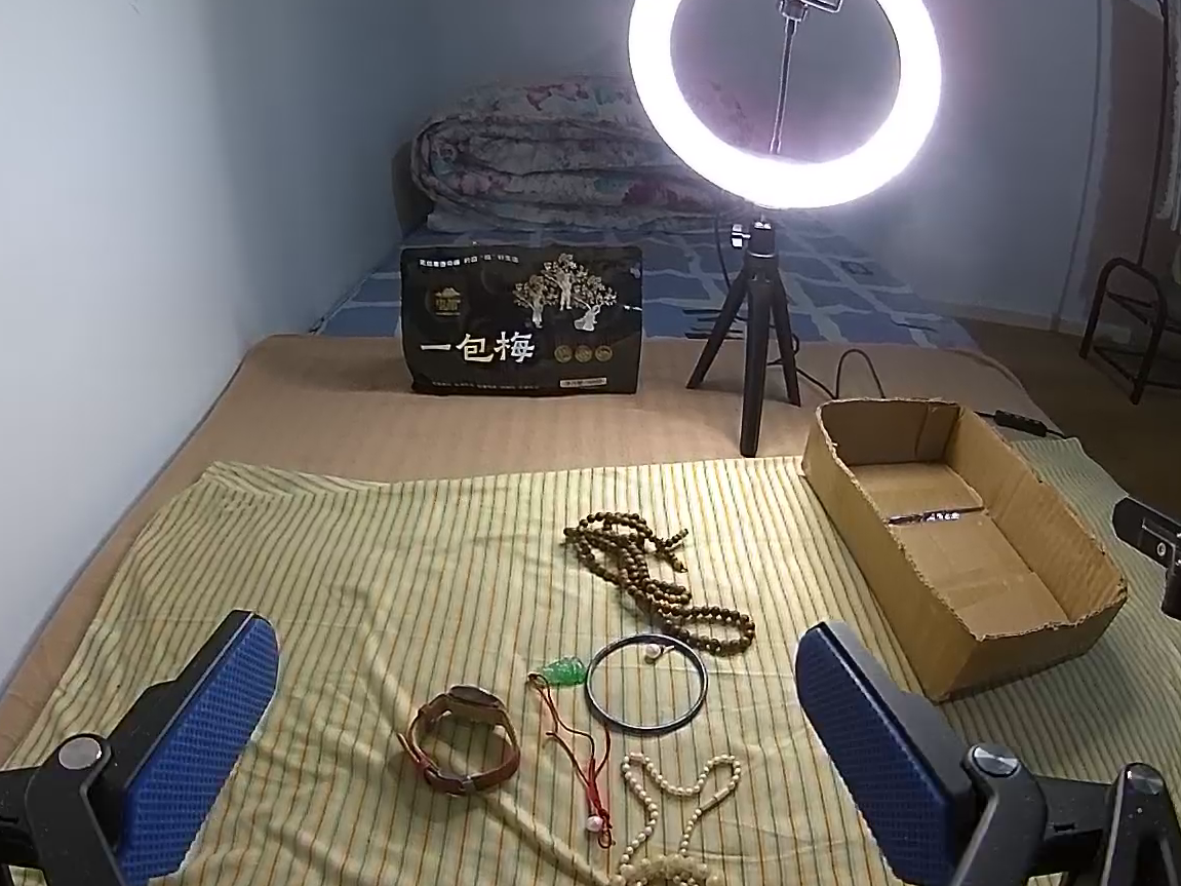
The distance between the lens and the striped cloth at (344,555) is forty-four centimetres.
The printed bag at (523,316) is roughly fifteen centimetres across.
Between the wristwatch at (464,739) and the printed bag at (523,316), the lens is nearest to the wristwatch.
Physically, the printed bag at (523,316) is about twenty-four centimetres in length.
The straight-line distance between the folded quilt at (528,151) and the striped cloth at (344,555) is one hundred two centimetres.
